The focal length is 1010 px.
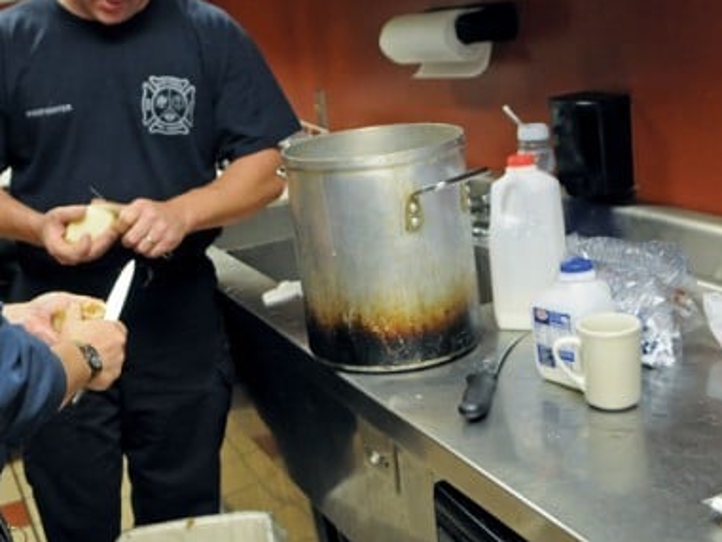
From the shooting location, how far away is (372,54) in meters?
2.77

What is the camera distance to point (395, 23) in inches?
90.9

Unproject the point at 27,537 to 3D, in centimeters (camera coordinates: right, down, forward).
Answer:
(-104, 83, 310)

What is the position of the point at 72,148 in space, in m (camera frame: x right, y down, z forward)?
(-0.57, -0.24, 1.94)

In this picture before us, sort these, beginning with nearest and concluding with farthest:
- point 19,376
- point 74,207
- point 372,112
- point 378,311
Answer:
point 19,376 → point 378,311 → point 74,207 → point 372,112

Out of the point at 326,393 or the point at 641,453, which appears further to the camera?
the point at 326,393

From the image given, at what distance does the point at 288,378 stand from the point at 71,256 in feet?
1.49

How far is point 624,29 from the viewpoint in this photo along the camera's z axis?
1852 millimetres

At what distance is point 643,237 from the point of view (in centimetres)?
183

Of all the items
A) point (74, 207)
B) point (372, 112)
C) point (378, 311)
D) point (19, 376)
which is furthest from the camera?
point (372, 112)

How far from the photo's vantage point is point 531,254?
5.28 feet

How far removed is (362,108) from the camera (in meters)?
2.89

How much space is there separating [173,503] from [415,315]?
32.7 inches

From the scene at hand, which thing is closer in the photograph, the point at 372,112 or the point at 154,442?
the point at 154,442

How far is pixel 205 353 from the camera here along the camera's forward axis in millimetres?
2036

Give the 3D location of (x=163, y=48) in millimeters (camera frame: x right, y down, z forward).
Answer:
(-397, -449, 1981)

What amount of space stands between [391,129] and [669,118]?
511mm

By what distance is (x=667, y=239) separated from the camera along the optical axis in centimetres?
178

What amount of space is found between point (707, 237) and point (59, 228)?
1.13 m

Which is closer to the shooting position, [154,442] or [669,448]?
[669,448]

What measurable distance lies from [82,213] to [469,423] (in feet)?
2.87

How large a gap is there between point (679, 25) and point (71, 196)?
3.81 ft

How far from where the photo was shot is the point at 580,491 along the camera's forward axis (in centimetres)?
114
